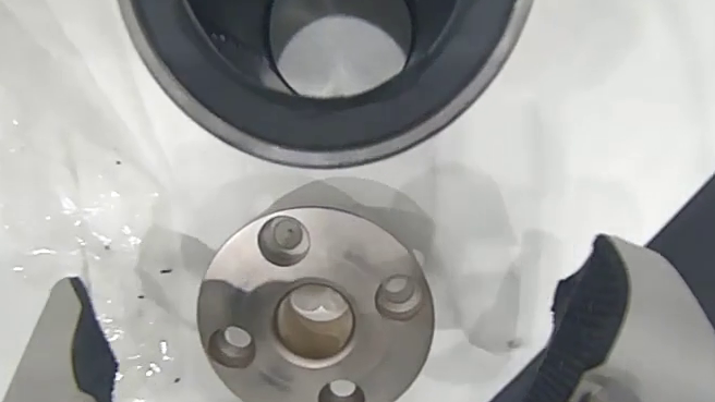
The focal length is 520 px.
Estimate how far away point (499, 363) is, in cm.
14.6
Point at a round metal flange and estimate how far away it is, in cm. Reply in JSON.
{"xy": [317, 320], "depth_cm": 12.1}
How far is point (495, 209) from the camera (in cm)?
13.4
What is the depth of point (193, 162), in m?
0.136
